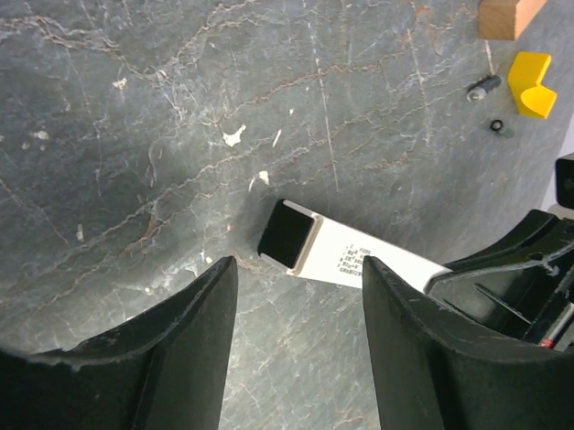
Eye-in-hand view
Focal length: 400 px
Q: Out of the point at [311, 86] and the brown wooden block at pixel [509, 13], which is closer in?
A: The point at [311, 86].
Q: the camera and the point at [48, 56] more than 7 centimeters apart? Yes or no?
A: Yes.
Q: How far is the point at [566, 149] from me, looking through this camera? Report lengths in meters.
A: 0.594 meters.
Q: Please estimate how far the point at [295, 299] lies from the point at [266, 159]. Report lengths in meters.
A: 0.088 meters.
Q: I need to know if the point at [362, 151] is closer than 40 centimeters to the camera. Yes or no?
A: Yes.
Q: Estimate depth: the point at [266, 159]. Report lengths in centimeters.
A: 17.0 centimeters.
